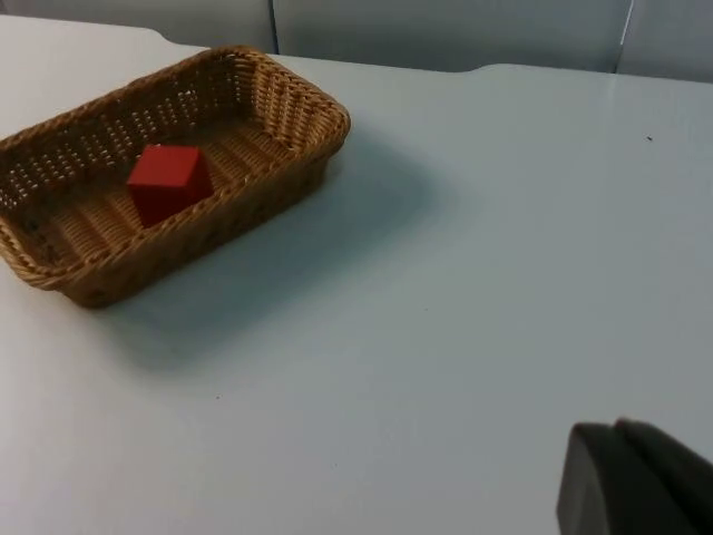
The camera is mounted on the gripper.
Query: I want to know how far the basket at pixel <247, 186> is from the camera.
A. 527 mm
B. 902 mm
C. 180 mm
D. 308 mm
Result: A.
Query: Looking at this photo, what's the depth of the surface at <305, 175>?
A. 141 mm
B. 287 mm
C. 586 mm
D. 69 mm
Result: C.
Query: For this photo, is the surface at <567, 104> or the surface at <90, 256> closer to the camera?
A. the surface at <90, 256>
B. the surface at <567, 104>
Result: A.
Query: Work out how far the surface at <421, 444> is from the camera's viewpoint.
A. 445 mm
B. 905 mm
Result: A.
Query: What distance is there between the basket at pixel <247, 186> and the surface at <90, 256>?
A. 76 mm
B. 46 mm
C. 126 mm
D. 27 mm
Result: C.
